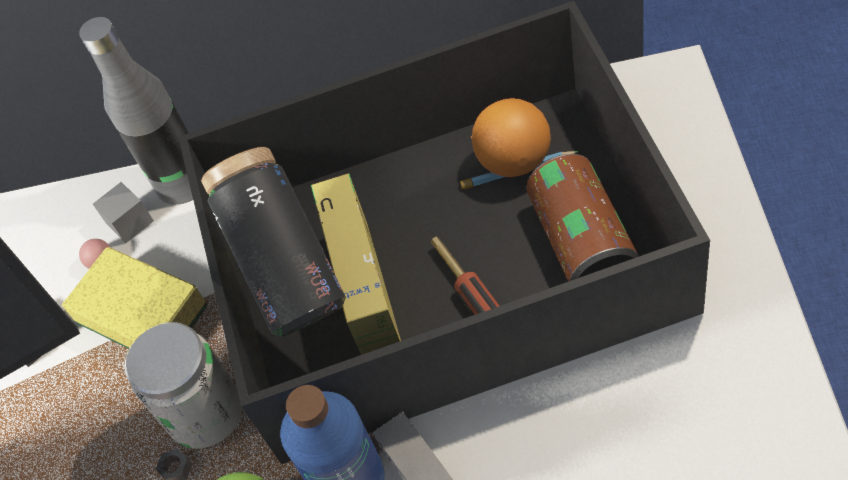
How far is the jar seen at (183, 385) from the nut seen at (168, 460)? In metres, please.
0.115

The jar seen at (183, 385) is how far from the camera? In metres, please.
0.923

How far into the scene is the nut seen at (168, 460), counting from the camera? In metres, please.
1.002

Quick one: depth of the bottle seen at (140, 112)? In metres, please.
1.061

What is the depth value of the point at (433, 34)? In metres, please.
1.516

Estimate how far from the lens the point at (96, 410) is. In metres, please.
1.052

